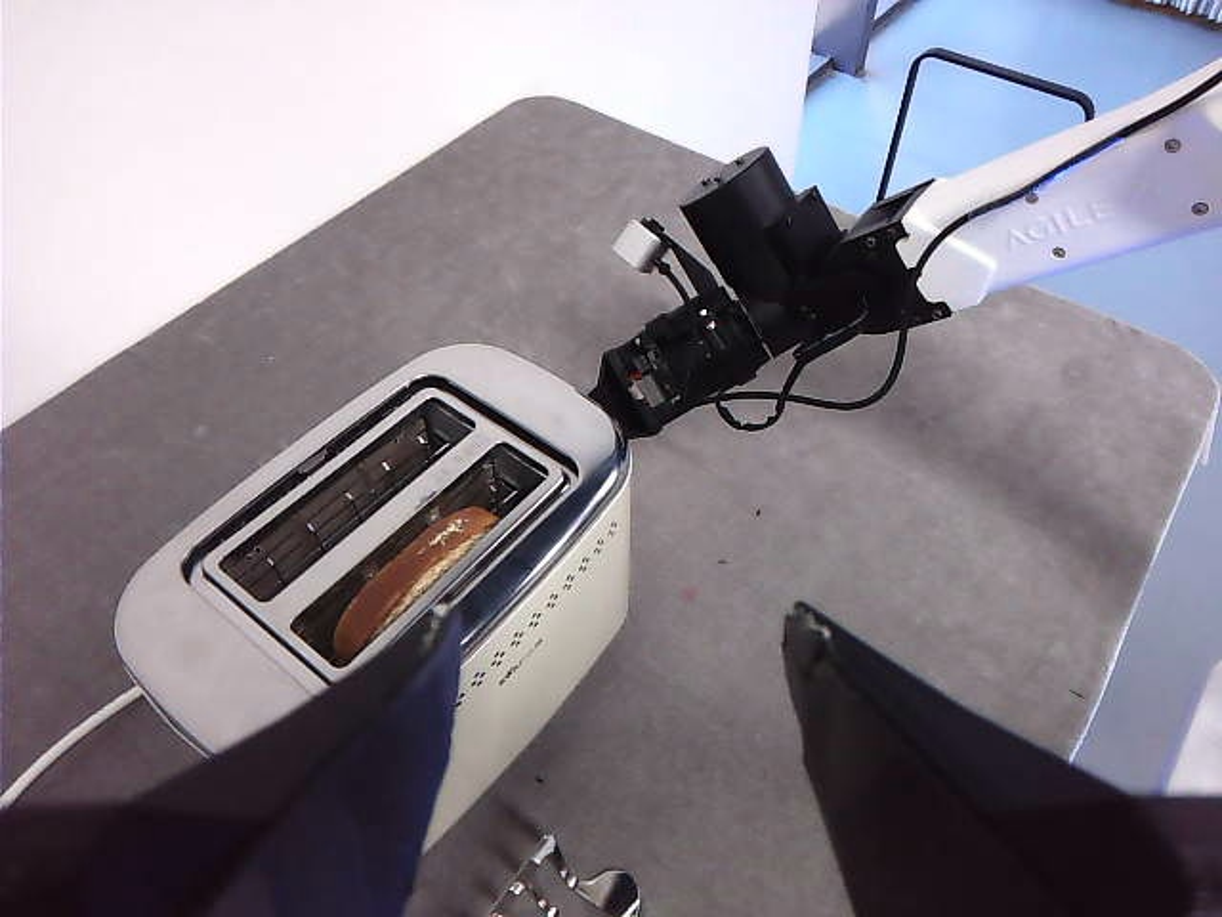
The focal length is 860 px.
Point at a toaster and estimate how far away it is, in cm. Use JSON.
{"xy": [226, 616], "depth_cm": 39.7}
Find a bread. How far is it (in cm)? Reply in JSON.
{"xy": [451, 535], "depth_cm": 42.7}
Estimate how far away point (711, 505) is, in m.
0.66
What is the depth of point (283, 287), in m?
0.81
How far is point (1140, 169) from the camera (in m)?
0.39
